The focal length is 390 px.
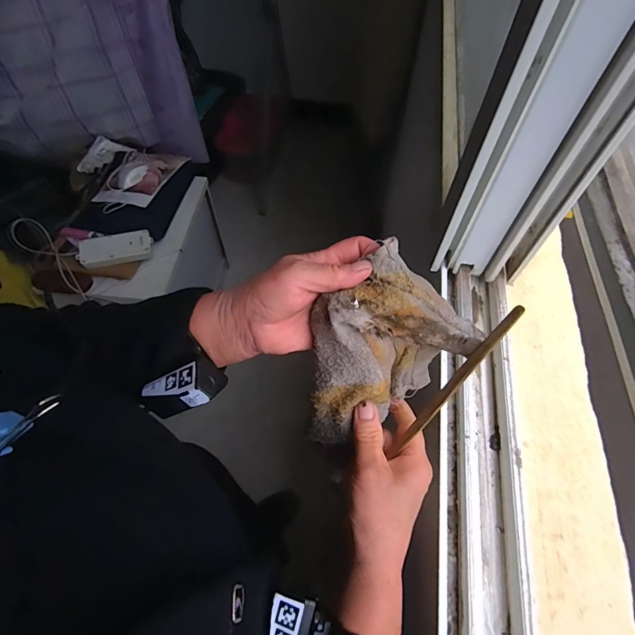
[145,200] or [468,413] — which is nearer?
[468,413]

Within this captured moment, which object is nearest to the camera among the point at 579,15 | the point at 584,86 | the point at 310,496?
the point at 579,15

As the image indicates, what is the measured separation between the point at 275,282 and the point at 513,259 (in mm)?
306

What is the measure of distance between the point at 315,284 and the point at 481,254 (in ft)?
0.815

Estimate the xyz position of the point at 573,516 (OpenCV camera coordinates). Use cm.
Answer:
(23.6, 18.3, 35.9)

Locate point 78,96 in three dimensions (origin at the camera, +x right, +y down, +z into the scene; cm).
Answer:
(-76.5, -70.9, 125.0)

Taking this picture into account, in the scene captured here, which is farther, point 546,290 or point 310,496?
point 310,496

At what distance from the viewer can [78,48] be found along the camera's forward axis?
3.822ft

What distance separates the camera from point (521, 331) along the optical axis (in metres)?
0.451

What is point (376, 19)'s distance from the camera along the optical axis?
1.576m

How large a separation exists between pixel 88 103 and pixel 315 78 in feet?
3.266

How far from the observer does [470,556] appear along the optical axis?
1.055 feet

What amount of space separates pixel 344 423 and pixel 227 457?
1122 millimetres

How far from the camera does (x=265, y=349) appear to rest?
305mm

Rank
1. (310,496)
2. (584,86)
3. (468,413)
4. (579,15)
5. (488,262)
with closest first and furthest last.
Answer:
(579,15) < (584,86) < (468,413) < (488,262) < (310,496)

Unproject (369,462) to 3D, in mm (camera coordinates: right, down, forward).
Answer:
(39, 109, 295)

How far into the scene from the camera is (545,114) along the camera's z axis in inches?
11.82

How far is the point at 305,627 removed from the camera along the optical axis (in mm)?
271

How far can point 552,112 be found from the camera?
0.298 m

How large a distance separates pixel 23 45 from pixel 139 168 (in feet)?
1.544

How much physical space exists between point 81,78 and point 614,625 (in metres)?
1.661

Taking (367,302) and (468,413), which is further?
(468,413)

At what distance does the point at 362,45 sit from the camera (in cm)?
165.5
